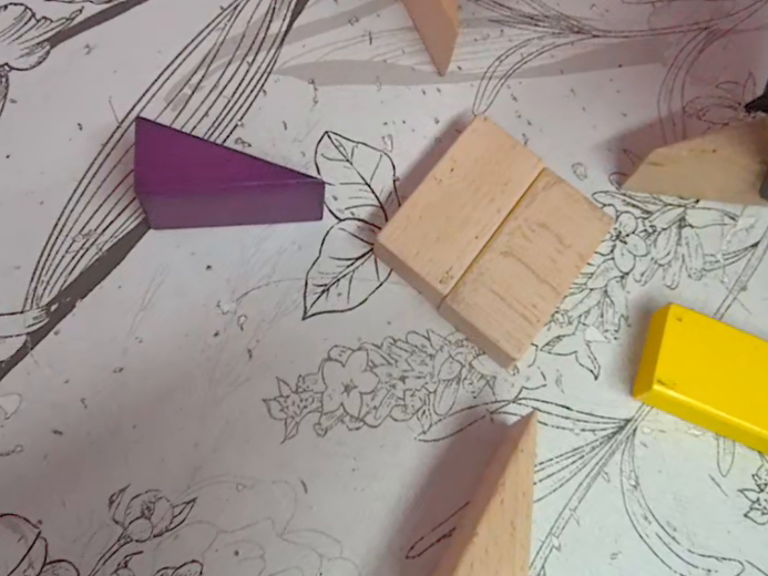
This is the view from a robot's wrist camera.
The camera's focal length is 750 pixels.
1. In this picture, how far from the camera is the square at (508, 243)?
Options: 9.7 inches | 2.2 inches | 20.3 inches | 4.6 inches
9.7 inches
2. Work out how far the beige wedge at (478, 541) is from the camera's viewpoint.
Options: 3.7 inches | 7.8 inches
7.8 inches
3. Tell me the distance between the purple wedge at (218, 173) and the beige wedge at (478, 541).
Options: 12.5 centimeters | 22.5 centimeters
12.5 centimeters
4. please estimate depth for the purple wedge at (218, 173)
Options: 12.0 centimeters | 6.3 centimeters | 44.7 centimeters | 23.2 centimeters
23.2 centimeters
